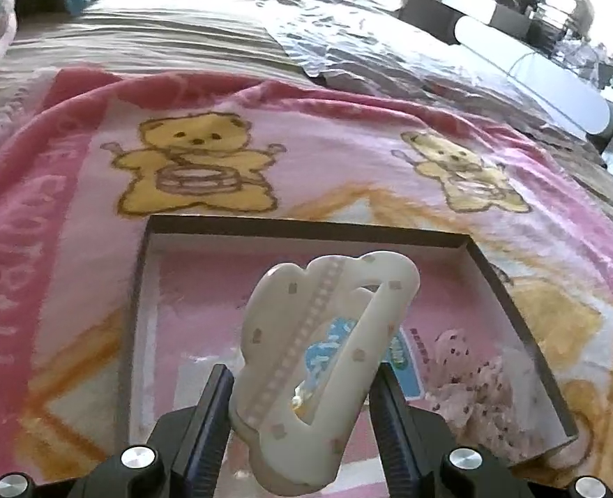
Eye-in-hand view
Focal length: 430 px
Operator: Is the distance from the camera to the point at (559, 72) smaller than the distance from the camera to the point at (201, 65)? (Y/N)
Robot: N
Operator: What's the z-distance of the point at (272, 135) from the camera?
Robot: 537 millimetres
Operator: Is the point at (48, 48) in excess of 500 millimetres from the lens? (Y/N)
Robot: Y
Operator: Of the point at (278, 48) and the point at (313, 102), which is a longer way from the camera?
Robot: the point at (278, 48)
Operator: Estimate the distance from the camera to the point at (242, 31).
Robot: 951 millimetres
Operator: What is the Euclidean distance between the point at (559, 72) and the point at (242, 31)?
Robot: 1463 millimetres
